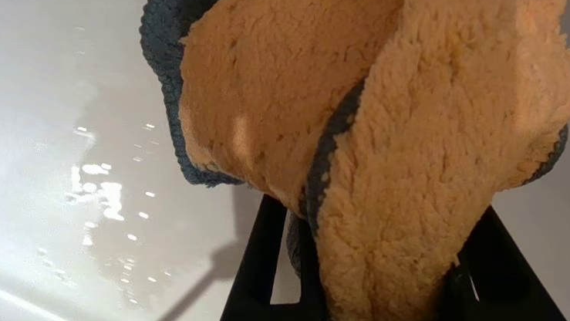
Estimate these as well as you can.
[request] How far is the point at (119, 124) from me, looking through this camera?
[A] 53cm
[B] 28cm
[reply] B
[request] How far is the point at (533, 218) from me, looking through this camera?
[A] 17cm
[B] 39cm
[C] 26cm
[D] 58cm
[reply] B
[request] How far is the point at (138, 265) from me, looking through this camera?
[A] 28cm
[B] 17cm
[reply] A
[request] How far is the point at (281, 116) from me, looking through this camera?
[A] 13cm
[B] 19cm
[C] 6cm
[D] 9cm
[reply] D
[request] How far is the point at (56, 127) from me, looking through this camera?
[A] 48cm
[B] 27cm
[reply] B
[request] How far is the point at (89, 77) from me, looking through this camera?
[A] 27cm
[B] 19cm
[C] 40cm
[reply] A
